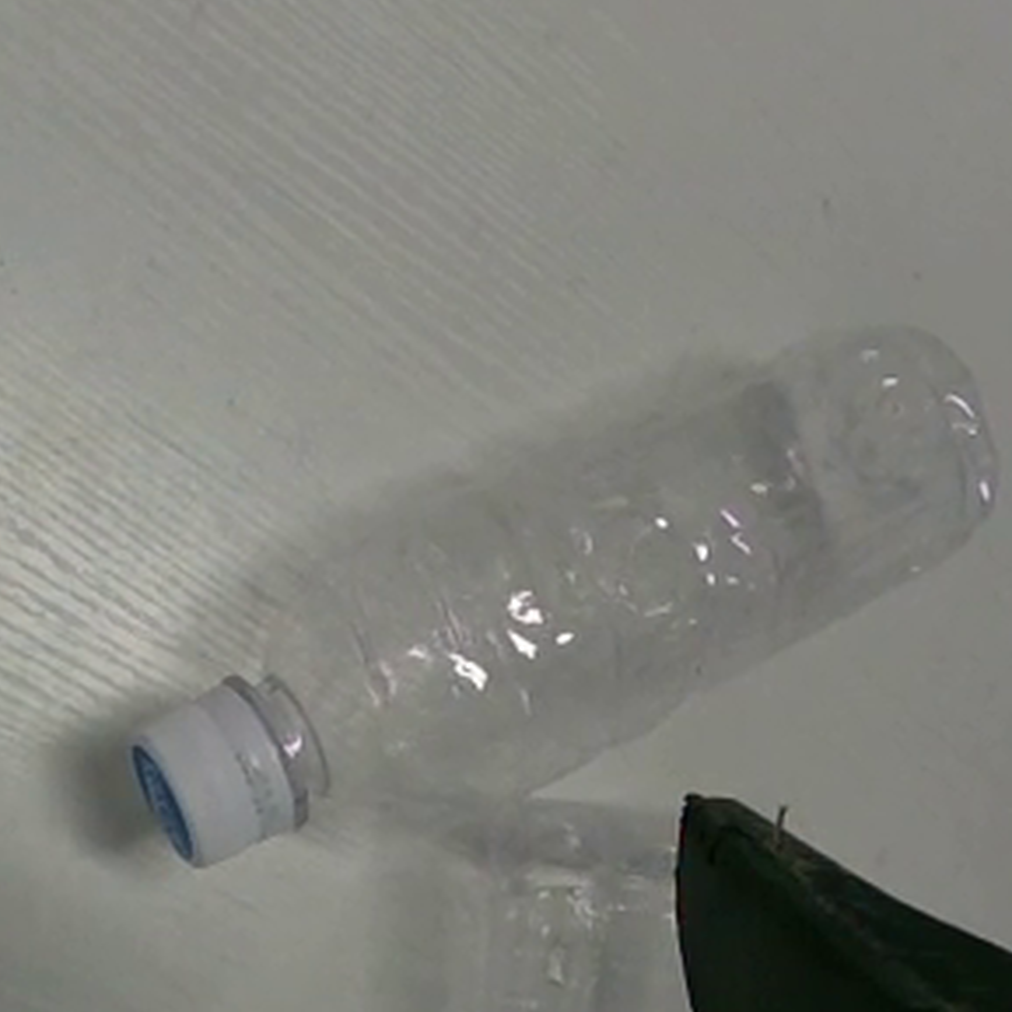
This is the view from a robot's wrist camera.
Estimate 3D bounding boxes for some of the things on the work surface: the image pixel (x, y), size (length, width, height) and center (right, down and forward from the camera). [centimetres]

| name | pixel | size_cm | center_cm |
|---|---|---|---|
| clear plastic bottle | [527, 628] | [22.9, 6.2, 5.9] | [2.2, 1.9, 31.1] |

